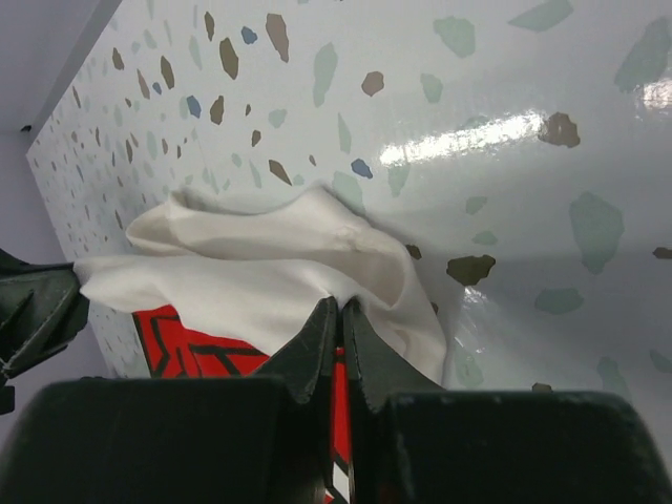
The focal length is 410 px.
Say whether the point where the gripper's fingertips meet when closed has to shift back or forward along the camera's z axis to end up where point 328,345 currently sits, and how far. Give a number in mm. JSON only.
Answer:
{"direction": "back", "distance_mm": 51}

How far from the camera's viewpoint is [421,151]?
0.462 feet

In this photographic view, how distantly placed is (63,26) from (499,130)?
37.3cm

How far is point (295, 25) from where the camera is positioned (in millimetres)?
163

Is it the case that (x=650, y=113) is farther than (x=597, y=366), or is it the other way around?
(x=597, y=366)

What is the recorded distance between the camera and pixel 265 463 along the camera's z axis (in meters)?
0.031

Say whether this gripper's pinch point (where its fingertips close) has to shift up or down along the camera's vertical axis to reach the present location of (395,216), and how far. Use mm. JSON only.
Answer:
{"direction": "up", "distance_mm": 34}

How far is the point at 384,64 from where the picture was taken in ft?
0.460

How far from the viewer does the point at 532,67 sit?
0.356 ft

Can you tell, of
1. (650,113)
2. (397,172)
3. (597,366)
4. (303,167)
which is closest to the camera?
(650,113)

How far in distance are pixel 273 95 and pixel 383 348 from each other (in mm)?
136

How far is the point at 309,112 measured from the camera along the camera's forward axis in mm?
173

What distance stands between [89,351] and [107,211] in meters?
0.436

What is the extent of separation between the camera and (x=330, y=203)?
0.580 ft

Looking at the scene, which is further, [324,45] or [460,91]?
[324,45]

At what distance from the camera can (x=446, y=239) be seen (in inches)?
5.72

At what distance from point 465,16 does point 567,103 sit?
3.9 cm

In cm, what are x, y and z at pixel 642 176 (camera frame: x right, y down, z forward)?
(7.3, -2.0, 9.9)

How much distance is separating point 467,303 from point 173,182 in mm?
227

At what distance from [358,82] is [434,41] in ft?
0.109

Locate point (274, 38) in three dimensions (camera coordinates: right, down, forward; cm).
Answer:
(-3.0, -9.3, 17.3)

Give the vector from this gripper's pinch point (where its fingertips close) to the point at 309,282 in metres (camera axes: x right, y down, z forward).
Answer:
(-0.013, -0.008, 0.024)

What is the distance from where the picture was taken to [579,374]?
0.127 meters

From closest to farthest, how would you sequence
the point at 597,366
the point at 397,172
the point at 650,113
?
the point at 650,113 < the point at 597,366 < the point at 397,172

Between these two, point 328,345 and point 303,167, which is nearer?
point 328,345

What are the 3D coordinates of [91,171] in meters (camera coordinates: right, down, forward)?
(-0.262, -0.090, 0.425)

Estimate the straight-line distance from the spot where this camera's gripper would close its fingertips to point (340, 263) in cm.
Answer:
3.4
